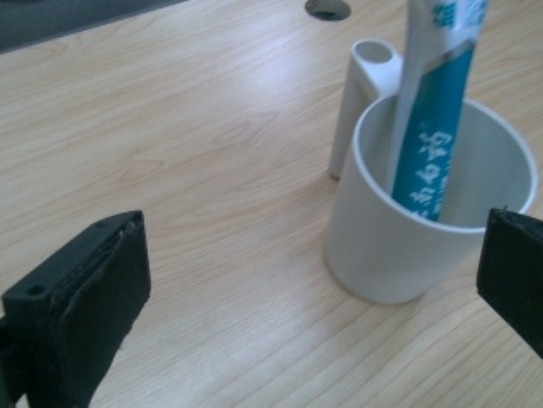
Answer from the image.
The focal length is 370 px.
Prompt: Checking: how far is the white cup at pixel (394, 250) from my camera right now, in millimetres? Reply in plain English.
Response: Roughly 158 mm.

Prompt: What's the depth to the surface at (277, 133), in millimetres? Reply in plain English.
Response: Roughly 286 mm.

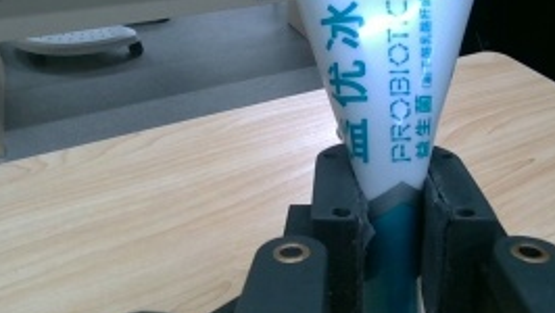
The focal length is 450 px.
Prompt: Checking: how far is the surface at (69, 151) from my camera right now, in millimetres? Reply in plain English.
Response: Roughly 393 mm.

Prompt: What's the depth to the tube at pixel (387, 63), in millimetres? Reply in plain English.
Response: Roughly 76 mm.

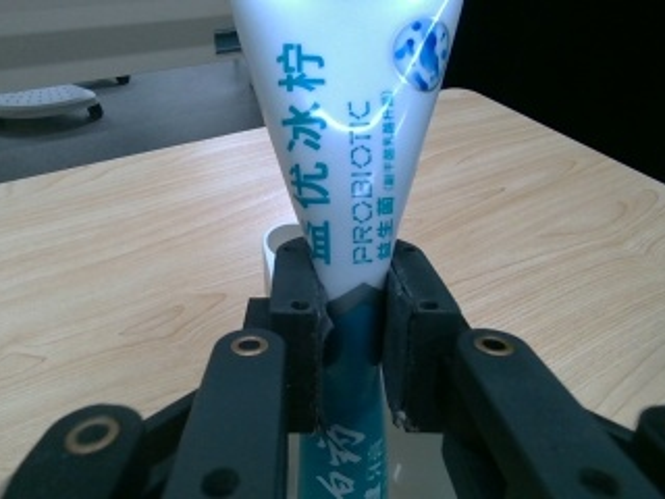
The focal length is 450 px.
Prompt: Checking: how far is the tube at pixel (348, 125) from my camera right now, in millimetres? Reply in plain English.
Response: Roughly 77 mm.

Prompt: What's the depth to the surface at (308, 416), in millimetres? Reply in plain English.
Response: Roughly 82 mm.

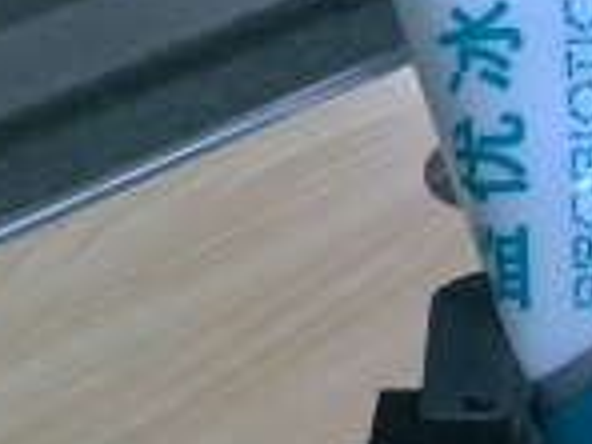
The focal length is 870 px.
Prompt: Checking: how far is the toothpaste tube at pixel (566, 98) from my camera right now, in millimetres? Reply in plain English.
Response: Roughly 76 mm.

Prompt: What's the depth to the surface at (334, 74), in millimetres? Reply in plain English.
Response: Roughly 1440 mm.

